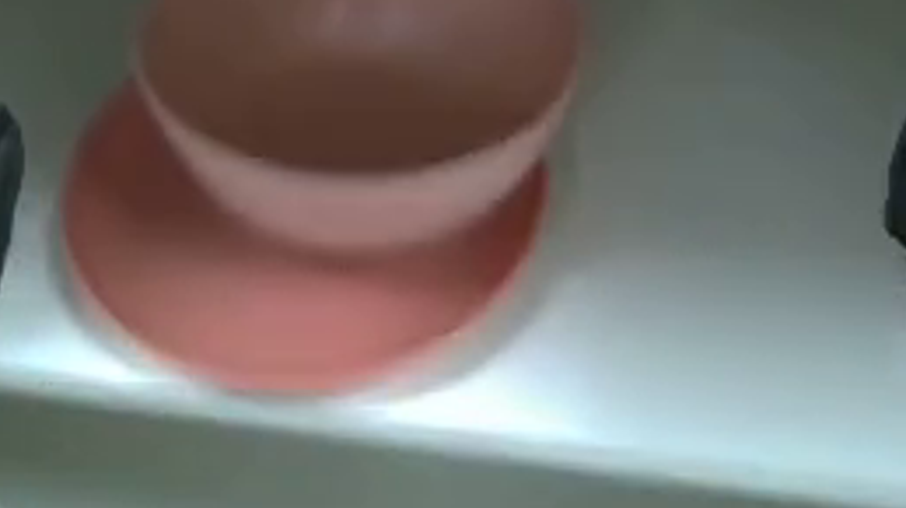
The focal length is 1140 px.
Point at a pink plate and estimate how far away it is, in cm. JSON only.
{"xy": [274, 317], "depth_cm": 36.8}
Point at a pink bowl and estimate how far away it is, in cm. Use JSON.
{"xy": [362, 33], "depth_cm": 42.4}
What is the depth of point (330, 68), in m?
0.424
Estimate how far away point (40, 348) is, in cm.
37.9
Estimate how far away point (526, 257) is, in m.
0.367
